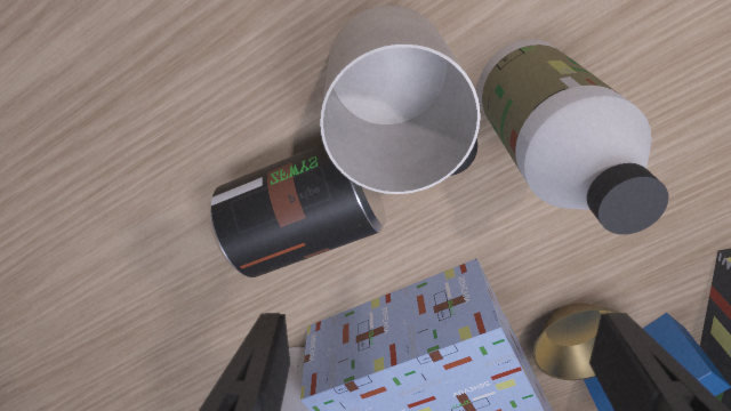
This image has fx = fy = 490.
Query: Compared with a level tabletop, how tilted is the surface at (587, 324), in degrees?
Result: 0°.
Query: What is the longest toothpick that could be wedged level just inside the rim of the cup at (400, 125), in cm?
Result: 8.1 cm.
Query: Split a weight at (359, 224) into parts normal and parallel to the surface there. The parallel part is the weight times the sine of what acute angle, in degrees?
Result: 15°.
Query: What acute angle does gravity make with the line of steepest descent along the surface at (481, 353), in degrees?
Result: 90°.
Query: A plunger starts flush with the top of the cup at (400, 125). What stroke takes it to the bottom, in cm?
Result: 9.7 cm.
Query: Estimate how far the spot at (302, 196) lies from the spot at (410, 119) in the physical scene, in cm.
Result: 10.1 cm.
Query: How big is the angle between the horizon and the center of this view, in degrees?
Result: 58°.
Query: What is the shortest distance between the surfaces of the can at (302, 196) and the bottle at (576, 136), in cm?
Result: 9.3 cm.
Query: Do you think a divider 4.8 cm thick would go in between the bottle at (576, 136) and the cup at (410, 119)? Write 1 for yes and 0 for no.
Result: 0
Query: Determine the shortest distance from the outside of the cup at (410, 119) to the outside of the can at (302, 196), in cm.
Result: 0.7 cm.
